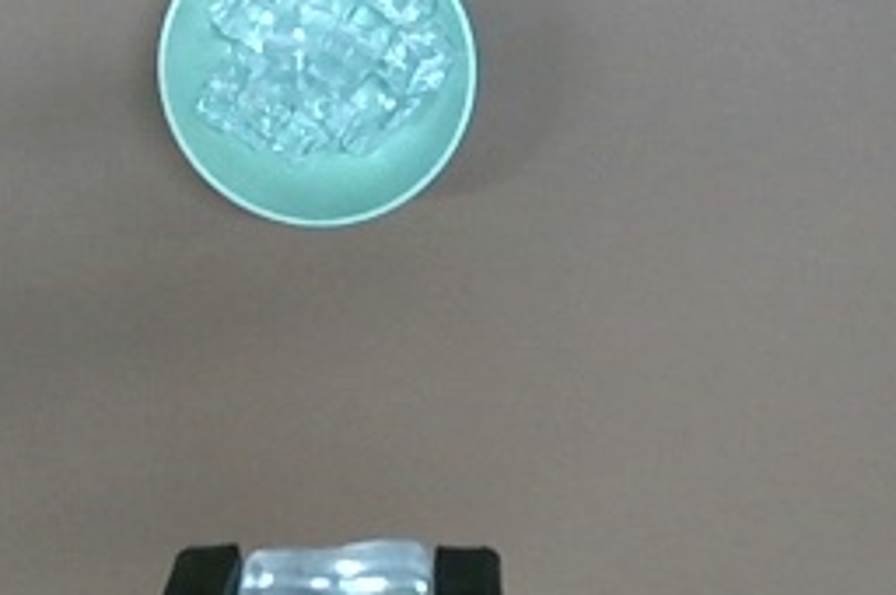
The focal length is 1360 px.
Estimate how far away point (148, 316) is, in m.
0.647
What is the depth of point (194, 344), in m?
0.649
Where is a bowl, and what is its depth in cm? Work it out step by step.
Location: (323, 197)
Edges: (155, 70), (477, 70)
Size in pixels = 477 - 155 = 322 px
True size ≈ 13.8 cm
Depth = focal length * true size / size in pixels = 1360 * 13.8 / 322 = 58.3 cm
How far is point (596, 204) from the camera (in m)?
0.626
